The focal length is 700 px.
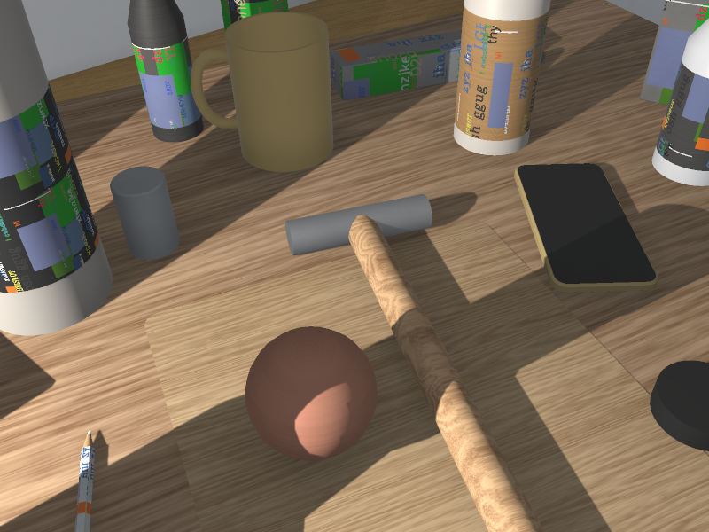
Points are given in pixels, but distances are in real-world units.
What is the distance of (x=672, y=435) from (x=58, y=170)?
396 mm

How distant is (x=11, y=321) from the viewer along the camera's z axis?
0.468m

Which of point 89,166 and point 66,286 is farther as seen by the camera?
point 89,166

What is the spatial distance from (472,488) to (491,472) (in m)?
0.013

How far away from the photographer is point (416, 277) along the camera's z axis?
1.678 ft

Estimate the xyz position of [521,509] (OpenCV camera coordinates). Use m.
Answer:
(0.082, 0.119, 0.344)

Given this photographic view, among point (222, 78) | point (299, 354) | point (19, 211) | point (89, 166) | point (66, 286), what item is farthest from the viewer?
point (222, 78)

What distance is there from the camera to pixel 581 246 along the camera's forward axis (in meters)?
0.522

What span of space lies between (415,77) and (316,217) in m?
0.275

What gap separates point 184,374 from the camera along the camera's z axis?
44.7 cm

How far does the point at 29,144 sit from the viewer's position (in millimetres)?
403

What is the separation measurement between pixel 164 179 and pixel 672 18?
485mm

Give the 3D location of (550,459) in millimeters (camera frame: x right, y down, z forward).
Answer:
(110, 109, 393)

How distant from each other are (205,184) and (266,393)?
0.978 feet

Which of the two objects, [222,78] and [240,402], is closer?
[240,402]

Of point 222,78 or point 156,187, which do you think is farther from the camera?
point 222,78

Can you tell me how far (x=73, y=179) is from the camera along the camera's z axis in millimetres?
446

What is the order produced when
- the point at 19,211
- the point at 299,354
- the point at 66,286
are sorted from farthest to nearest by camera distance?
1. the point at 66,286
2. the point at 19,211
3. the point at 299,354

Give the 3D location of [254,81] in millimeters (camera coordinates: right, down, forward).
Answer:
(-81, -150, 570)

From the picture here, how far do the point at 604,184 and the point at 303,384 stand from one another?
35.1cm

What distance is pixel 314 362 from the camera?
0.357 metres

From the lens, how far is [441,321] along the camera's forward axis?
18.80 inches

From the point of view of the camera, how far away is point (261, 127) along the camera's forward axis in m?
0.597
